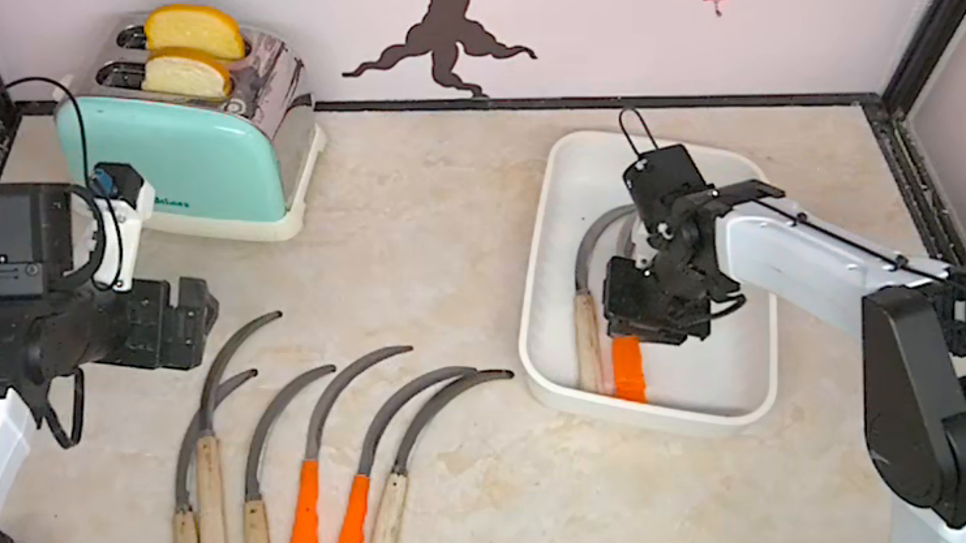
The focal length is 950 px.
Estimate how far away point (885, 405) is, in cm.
55.5
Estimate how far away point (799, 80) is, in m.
1.281
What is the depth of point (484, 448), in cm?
94.1
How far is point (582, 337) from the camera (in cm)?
98.8
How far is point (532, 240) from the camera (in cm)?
101.5
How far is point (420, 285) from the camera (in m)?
1.070
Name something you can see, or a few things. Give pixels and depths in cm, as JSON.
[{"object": "yellow bread slice", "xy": [230, 42], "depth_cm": 103.4}, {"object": "pale bread slice", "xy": [183, 73], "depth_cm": 99.7}]
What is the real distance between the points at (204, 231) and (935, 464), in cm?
79.1
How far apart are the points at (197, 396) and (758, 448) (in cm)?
56.7
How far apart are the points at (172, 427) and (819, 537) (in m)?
0.630
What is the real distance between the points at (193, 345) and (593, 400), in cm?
39.4
